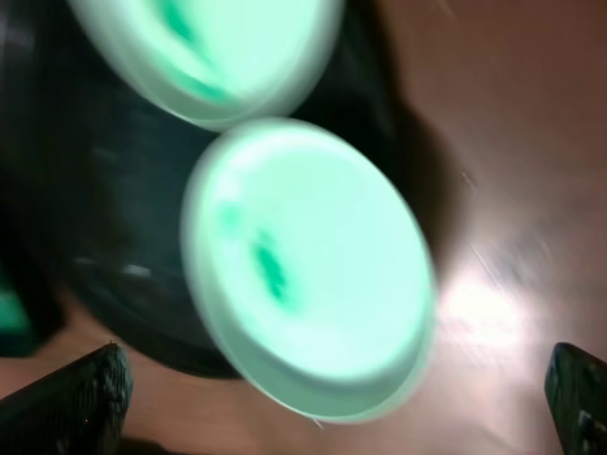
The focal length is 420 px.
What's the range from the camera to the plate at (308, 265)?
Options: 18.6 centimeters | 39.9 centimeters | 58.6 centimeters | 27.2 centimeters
27.2 centimeters

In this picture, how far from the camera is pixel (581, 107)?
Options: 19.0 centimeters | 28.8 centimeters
19.0 centimeters

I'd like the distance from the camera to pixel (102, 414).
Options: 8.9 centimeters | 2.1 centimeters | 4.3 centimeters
8.9 centimeters

